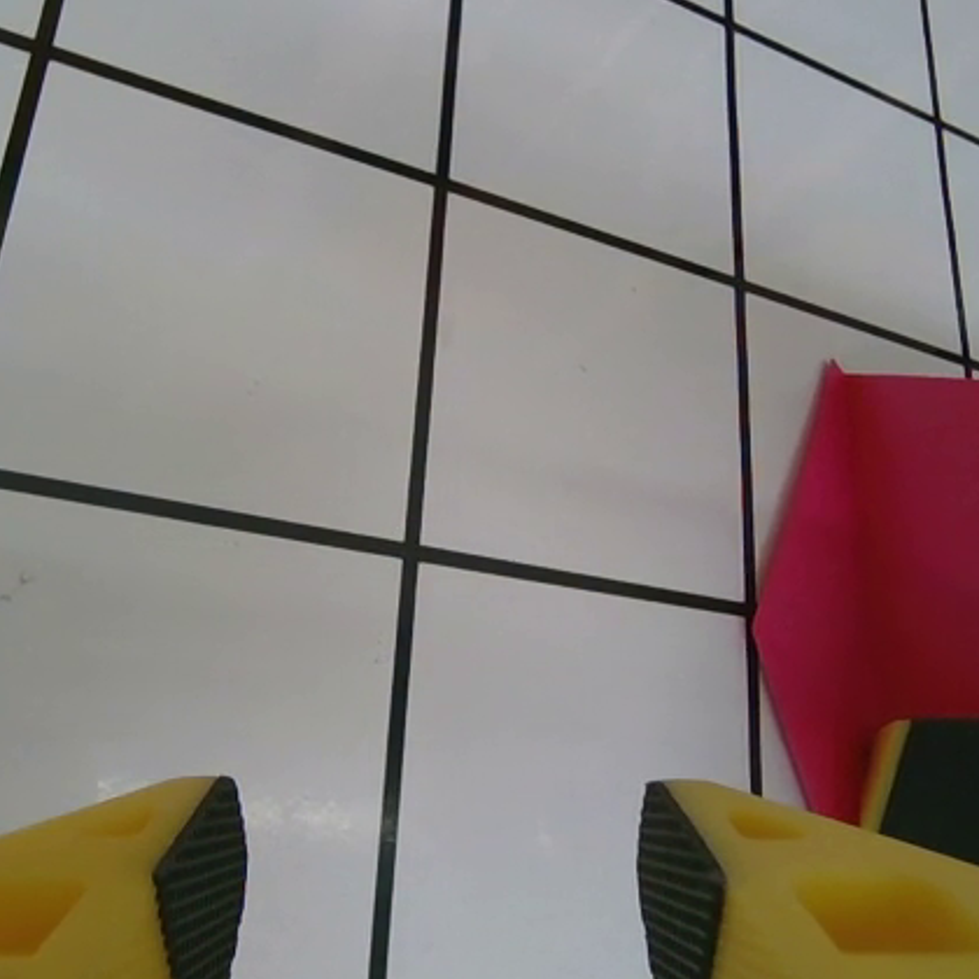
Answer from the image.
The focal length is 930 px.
Q: left or right of the gripper, the paper plane?
A: right
Q: remaining gripper advance to the paper plane? I need it in mm.
A: 165 mm
